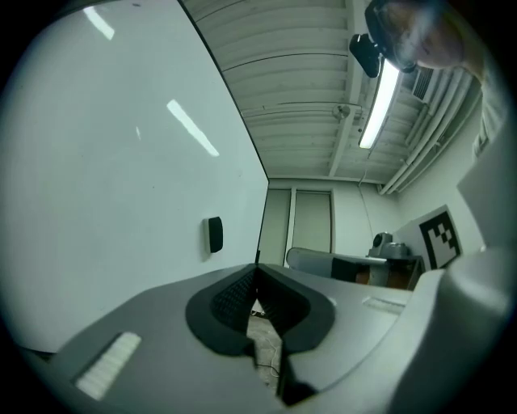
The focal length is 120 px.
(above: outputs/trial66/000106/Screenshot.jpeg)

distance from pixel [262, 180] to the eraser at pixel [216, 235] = 0.53 m
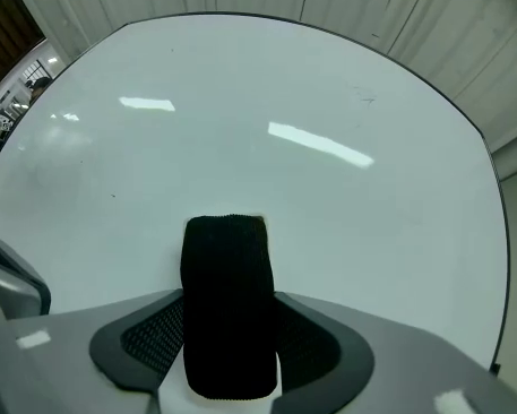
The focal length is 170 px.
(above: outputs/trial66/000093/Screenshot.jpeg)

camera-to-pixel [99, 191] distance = 0.12 m
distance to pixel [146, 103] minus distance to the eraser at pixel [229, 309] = 0.08 m
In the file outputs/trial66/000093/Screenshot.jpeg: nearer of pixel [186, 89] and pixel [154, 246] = Pixel [154, 246]
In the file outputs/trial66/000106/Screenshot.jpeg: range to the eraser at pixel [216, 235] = 0.34 m
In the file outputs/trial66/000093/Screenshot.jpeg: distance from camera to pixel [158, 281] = 0.11 m
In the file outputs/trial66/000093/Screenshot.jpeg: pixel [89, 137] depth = 0.14 m
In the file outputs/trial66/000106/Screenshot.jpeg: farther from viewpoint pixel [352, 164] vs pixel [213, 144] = Pixel [352, 164]
